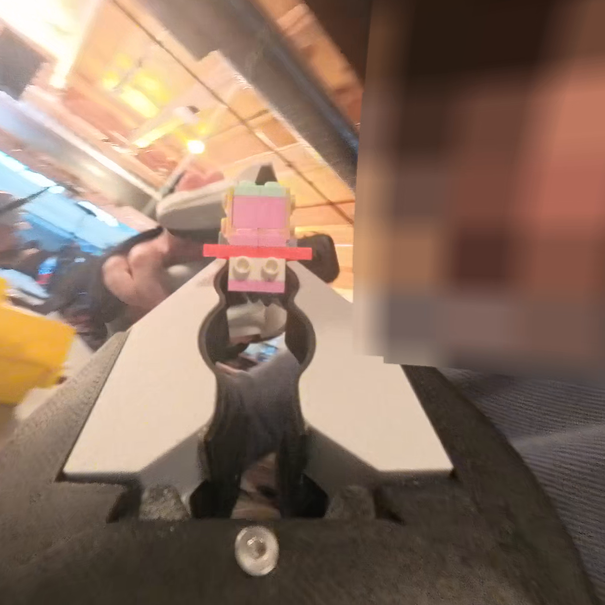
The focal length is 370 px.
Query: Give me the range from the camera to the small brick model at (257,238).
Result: 11.3cm
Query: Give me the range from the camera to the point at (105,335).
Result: 238.4cm
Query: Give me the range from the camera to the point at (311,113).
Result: 279.3cm
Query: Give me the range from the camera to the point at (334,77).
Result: 326.7cm
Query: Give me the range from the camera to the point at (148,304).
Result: 24.8cm
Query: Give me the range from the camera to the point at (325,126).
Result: 288.0cm
